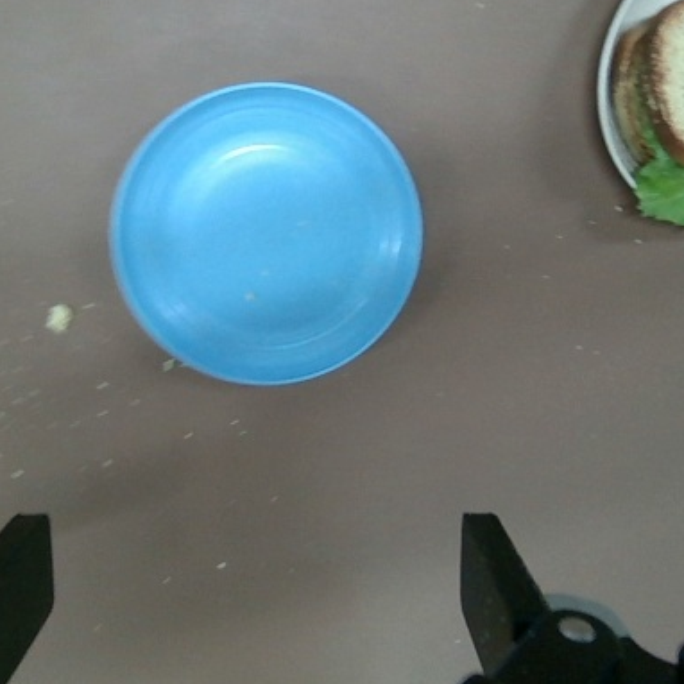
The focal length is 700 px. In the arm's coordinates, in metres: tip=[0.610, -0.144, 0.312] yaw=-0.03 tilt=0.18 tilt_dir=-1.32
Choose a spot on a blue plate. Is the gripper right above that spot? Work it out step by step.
Blue plate: pixel (267, 231)
Where the gripper would land: (263, 240)
Gap right in the image ≈ 0.003 m
Gap up in the image ≈ 0.006 m
Image right, in the arm's axes = (cos(yaw), sin(yaw)) = (cos(-0.03), sin(-0.03)) = (1.000, -0.030)
Image up, in the arm's axes = (-sin(yaw), cos(yaw)) = (0.030, 1.000)
Move = gap right × image right + gap up × image up = 0.003 × (1.000, -0.030) + 0.006 × (0.030, 1.000) = (0.003, 0.006) m
Target = tip + move = (0.610, -0.144) + (0.003, 0.006) = (0.613, -0.138) m
Distance to move = √(0.003² + 0.006²) = 0.007 m
Lined up (within 0.02 m)? 0.007 < 0.02, so yes
